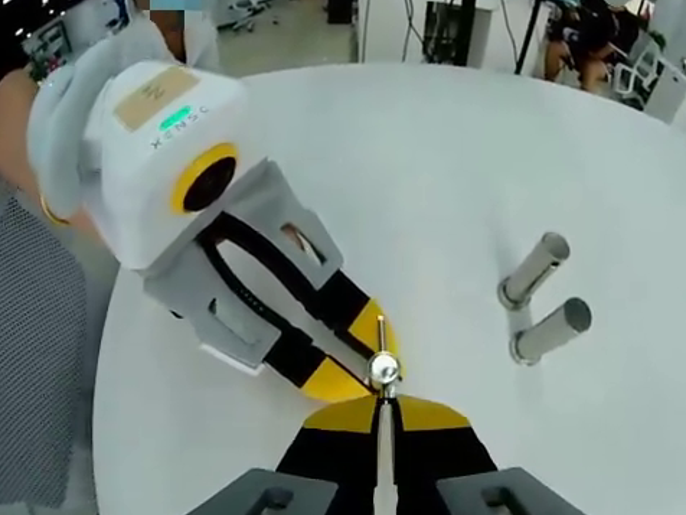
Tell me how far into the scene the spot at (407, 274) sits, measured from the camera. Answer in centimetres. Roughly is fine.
21 cm
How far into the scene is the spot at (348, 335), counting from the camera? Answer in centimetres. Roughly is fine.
14 cm
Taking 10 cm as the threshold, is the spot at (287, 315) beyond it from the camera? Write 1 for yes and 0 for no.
1
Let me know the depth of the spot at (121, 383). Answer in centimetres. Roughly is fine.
18 cm
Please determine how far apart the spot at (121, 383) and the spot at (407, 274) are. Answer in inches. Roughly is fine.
9 in
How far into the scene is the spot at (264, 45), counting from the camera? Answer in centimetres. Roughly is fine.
245 cm
